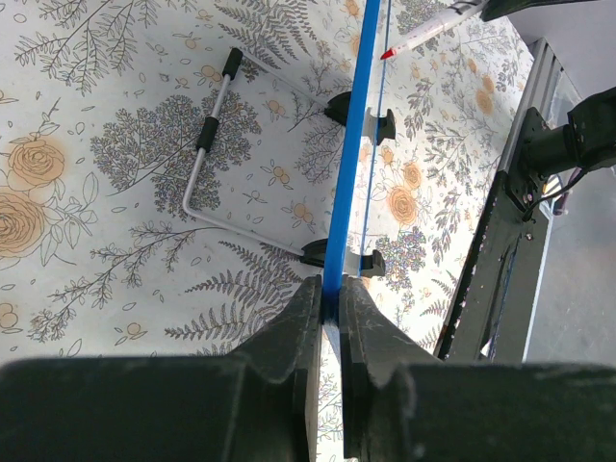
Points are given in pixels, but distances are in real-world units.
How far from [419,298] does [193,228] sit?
232 millimetres

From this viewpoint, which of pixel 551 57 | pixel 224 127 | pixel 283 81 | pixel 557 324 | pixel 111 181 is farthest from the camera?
pixel 551 57

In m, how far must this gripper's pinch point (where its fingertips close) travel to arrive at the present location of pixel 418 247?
0.29

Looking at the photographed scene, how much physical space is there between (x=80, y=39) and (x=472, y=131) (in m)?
0.45

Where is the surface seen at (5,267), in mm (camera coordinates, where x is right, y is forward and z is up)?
(-165, 238, -20)

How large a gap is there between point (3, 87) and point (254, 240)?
7.03 inches

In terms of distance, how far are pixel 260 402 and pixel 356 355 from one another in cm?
3.6

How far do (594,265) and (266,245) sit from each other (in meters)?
0.61

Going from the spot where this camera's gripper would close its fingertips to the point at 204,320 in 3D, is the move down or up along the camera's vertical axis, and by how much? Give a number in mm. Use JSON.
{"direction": "down", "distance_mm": 41}

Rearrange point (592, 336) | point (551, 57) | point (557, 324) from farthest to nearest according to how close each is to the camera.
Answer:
point (551, 57) → point (592, 336) → point (557, 324)

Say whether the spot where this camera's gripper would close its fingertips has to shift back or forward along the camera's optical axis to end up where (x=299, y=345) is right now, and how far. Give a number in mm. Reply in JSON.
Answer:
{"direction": "back", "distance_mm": 65}

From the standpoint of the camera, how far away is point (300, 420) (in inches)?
2.22

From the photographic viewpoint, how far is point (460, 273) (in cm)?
45.8

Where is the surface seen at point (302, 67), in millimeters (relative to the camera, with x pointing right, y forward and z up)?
(-4, 393, 154)

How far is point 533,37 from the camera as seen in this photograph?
0.76 m

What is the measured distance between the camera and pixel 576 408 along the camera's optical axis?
0.097 feet

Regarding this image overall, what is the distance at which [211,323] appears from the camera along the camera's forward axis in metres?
0.29

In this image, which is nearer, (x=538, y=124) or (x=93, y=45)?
(x=93, y=45)

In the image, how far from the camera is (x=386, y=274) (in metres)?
0.39

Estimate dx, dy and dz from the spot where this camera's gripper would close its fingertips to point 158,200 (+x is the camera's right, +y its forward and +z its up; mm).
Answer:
(-112, 142, 41)

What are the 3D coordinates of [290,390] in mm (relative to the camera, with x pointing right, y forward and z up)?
(-2, 43, -16)

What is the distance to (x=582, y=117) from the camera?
0.50 metres

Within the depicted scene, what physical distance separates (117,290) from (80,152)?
90 millimetres

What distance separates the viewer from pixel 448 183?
1.572ft

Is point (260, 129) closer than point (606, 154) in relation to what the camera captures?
Yes

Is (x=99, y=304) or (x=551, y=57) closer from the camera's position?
(x=99, y=304)

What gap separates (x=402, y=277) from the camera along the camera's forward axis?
15.87 inches
